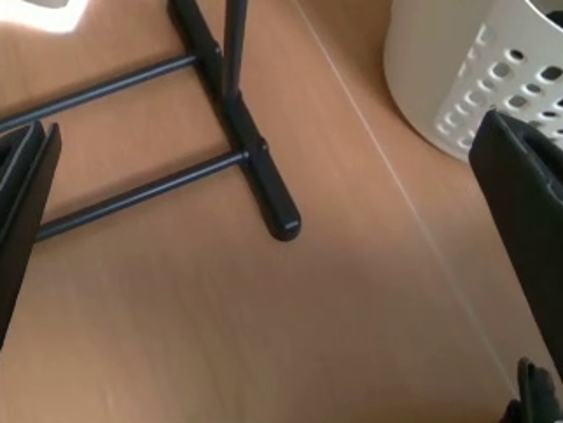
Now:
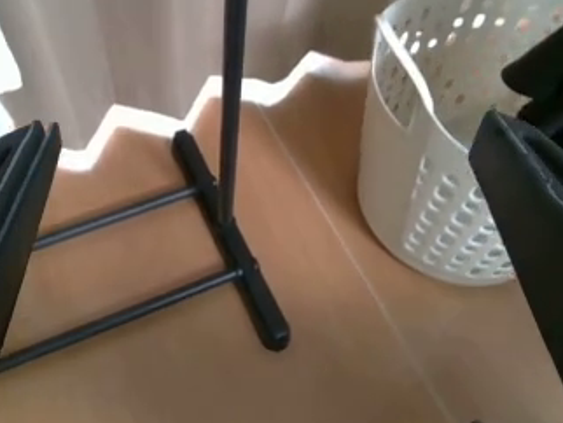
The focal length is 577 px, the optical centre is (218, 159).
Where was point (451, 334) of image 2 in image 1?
[481, 226]
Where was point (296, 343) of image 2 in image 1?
[308, 233]
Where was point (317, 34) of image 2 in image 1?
out of view
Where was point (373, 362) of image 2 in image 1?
[392, 256]
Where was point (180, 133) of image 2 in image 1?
out of view
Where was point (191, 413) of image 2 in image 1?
[191, 309]
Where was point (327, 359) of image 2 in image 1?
[342, 252]
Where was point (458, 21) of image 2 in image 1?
out of view
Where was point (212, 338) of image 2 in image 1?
[214, 228]
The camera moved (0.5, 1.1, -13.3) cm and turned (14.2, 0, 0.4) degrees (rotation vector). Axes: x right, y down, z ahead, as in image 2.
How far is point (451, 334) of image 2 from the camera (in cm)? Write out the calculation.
In image 1: (481, 226)
Lens distortion: small
Corrected for the turn = (481, 226) rotated by (-14.2, 0, -0.4) degrees = (498, 376)
Shift in x = 498 - 451 = 47 px
Pixels from centre = 498 - 218 = 280 px
Depth = (focal length · move right - pixels from centre · move ahead) / shift = (577 · 0.5 - 280 · (-13.3)) / 47 = (288.5 - (-3724)) / 47 = 4012.5 / 47 = 85.4 cm
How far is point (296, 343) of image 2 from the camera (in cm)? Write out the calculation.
In image 1: (308, 233)
Lens distortion: small
Corrected for the turn = (308, 233) rotated by (-14.2, 0, -0.4) degrees = (315, 386)
Shift in y = 386 - 343 = 43 px
Pixels from centre = 386 - 159 = 227 px
Depth = (focal length · move down - pixels from centre · move ahead) / shift = (577 · 1.1 - 227 · (-13.3)) / 43 = (634.7 - (-3019.1)) / 43 = 3653.8 / 43 = 85.0 cm
